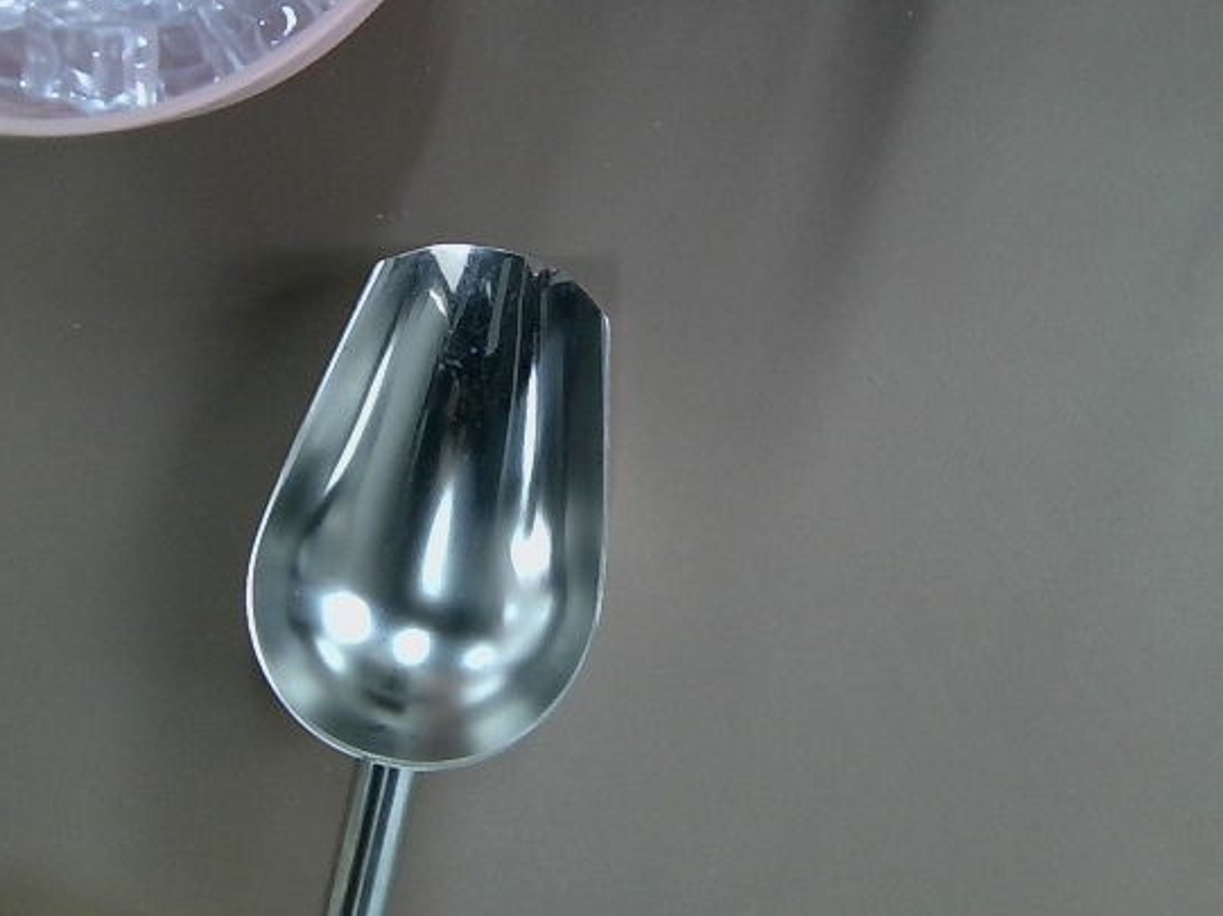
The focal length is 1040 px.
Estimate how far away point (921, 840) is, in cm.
33.4
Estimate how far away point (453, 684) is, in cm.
29.8
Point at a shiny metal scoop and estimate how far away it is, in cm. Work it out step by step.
Location: (423, 600)
Opposite edges: (262, 521), (587, 646)
Apparent span = √((587 − 262)² + (646 − 521)²) = 348 px
Actual span ≈ 9.6 cm
Depth = focal length × actual span / apparent span = 1040 × 9.6 / 348 = 28.7 cm
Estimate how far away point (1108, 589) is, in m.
0.328
